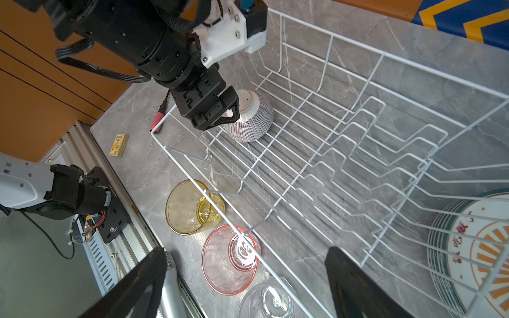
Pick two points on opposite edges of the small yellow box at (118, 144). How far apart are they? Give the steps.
True span ≈ 6.1 cm
Edge pixels: (114, 156), (123, 134)
Span in pixels = √((123 - 114)² + (156 - 134)²) = 24 px
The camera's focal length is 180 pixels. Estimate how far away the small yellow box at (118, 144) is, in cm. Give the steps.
Depth = focal length × true span / span in pixels = 180 × 6.1 / 24 = 45.8 cm
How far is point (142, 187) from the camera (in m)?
0.437
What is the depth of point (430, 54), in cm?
36.5
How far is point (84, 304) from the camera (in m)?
0.375
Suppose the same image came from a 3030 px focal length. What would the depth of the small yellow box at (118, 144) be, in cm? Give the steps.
Depth = focal length × true span / span in pixels = 3030 × 6.1 / 24 = 770.1 cm
